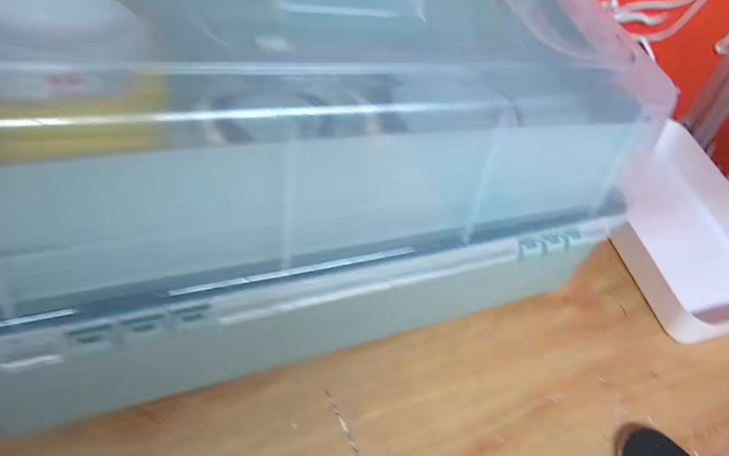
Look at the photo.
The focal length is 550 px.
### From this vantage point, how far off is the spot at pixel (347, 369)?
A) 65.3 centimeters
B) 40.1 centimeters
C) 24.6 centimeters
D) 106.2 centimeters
B

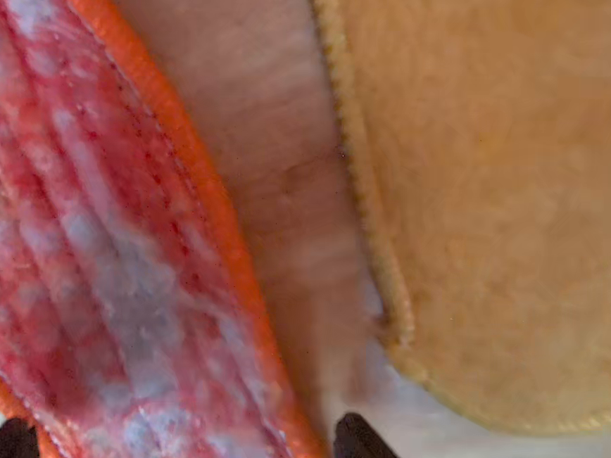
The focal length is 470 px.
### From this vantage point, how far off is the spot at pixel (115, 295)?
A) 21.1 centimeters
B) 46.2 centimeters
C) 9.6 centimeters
C

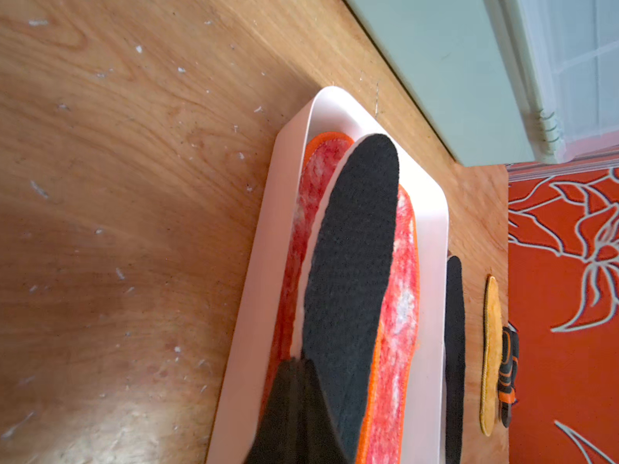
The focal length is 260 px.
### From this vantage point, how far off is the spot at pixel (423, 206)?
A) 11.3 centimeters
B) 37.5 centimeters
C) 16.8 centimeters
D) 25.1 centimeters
D

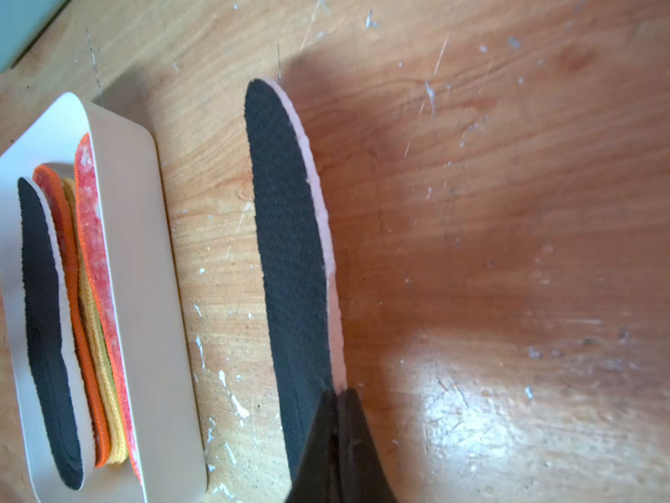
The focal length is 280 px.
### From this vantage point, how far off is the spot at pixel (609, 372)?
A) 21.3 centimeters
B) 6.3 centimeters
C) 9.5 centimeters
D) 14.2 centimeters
C

